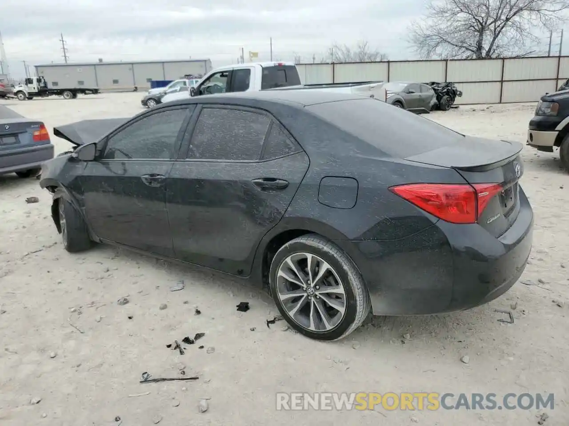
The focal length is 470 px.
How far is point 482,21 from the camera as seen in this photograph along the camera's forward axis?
36.7m

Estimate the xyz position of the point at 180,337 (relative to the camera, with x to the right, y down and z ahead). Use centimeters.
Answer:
(-73, 87, 331)

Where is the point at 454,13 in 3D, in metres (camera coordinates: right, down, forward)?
(13.35, -15.72, 37.06)

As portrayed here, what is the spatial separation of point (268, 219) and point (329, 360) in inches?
38.9

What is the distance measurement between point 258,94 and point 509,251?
6.80 feet

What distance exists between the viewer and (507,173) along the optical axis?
9.54 ft

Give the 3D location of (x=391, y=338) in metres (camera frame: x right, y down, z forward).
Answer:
(0.73, 0.85, 3.21)

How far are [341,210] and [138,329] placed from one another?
1747mm

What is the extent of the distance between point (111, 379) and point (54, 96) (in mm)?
50665

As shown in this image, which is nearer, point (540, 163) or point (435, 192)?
point (435, 192)

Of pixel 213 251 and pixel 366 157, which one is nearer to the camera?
pixel 366 157

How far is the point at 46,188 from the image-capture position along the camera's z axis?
16.6 ft

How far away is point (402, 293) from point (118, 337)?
1.98 m

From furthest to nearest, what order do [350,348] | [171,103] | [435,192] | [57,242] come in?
[57,242]
[171,103]
[350,348]
[435,192]

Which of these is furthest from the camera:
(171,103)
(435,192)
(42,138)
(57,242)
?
(42,138)

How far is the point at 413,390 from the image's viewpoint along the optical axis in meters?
2.71

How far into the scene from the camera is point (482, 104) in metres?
25.8

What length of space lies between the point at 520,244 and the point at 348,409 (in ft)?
4.76

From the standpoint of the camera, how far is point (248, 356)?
121 inches

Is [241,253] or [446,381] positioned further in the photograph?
[241,253]

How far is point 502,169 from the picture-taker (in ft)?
9.41

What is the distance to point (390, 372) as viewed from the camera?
2.87m

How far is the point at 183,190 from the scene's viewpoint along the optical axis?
3594mm
